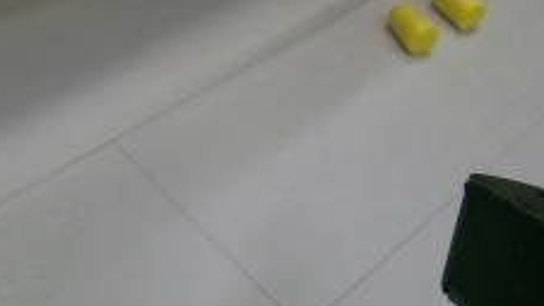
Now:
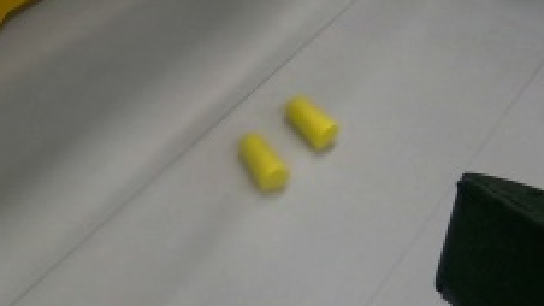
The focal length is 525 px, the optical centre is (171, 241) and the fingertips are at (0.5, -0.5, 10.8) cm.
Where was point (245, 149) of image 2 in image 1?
[395, 17]
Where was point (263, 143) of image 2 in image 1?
[414, 11]
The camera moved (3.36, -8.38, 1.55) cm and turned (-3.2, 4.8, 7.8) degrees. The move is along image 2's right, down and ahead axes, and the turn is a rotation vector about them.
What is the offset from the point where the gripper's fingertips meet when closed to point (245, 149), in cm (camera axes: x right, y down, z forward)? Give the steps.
Match in image 1: (395, 17)
Lens distortion: small
With the camera's turn undone = (395, 17) rotated by (3.2, -4.8, -7.8) degrees = (316, -37)
Shift in y = -37 - 149 = -186 px
Pixels from centre = -37 - 241 = -278 px
Depth = (focal length * move down - pixels from centre * move ahead) / shift = (525 * (-8.38) - (-278) * 1.55) / (-186) = (-4399.5 - (-430.9)) / (-186) = -3968.6 / (-186) = 21.3 cm
Right of the camera = (x - centre x) * depth / focal length = (245 - 171) * 21.3 / 525 = 3.0 cm
Down from the camera = (y - centre y) * depth / focal length = (149 - 241) * 21.3 / 525 = -3.7 cm
Offset = (right, down, depth) - fingertips = (3.0, -3.7, 21.3) - (0.5, -0.5, 10.8) = (2.5, -3.2, 10.5) cm
Is that point where the fingertips would close? no
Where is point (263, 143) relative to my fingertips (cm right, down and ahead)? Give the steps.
Match in image 1: (414, 11)
Lens distortion: small
With the camera's turn undone = (414, 11) rotated by (3.2, -4.8, -7.8) degrees = (334, -45)
Shift in y = -45 - 143 = -188 px
Pixels from centre = -45 - 241 = -286 px
Depth = (focal length * move down - pixels from centre * move ahead) / shift = (525 * (-8.38) - (-286) * 1.55) / (-188) = (-4399.5 - (-443.3)) / (-188) = -3956.2 / (-188) = 21.0 cm
Right of the camera = (x - centre x) * depth / focal length = (263 - 171) * 21.0 / 525 = 3.7 cm
Down from the camera = (y - centre y) * depth / focal length = (143 - 241) * 21.0 / 525 = -3.9 cm
Offset = (right, down, depth) - fingertips = (3.7, -3.9, 21.0) - (0.5, -0.5, 10.8) = (3.2, -3.4, 10.2) cm
Is that point where the fingertips would close? no
